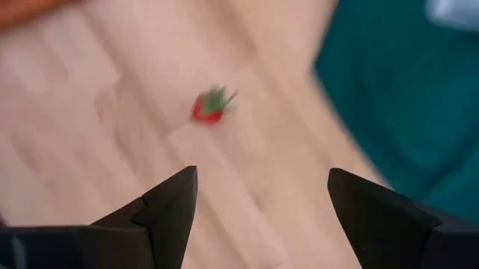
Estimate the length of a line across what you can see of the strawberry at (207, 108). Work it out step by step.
True size ≈ 4.4 cm
Edges: (200, 121), (222, 86)
Size in pixels = √((222 − 200)² + (121 − 86)²) = 41 px
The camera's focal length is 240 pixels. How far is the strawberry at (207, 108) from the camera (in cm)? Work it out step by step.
Distance = focal length × true size ÷ size in pixels = 240 × 4.4 ÷ 41 = 25.8 cm
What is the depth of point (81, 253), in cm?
3.7
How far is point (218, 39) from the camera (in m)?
0.261
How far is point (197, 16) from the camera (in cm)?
26.0
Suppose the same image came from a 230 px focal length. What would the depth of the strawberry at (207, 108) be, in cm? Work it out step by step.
Distance = focal length × true size ÷ size in pixels = 230 × 4.4 ÷ 41 = 24.7 cm
